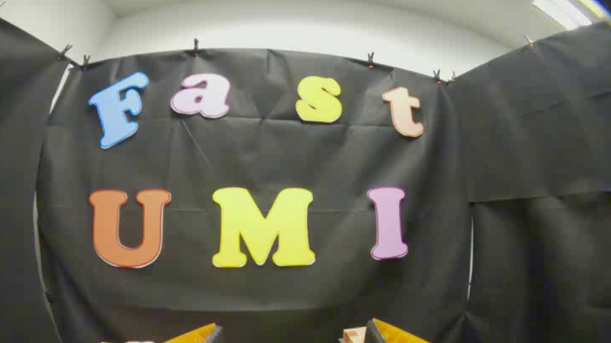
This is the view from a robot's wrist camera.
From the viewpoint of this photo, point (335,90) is 1.168 m away.
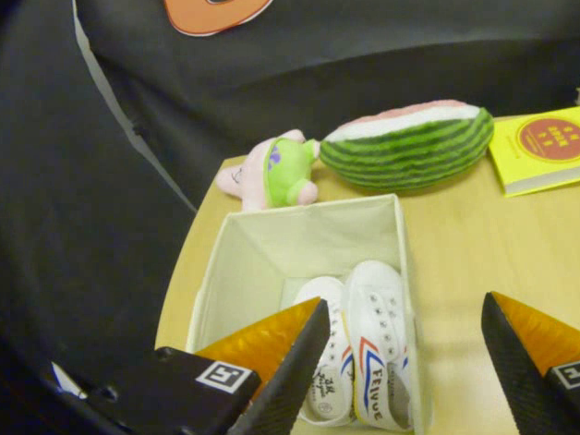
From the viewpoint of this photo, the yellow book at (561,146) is 0.328 m away.
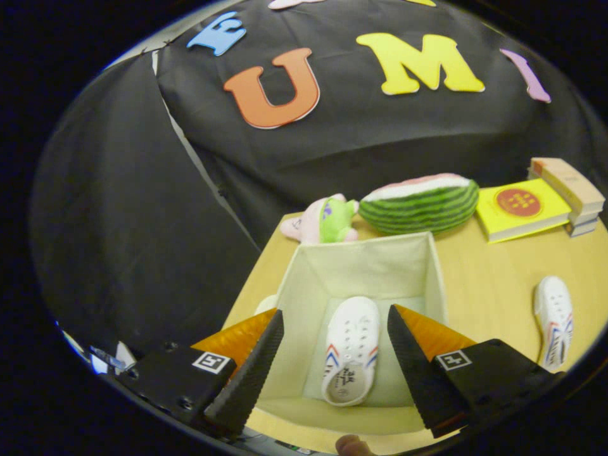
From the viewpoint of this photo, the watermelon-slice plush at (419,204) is 0.342 m away.
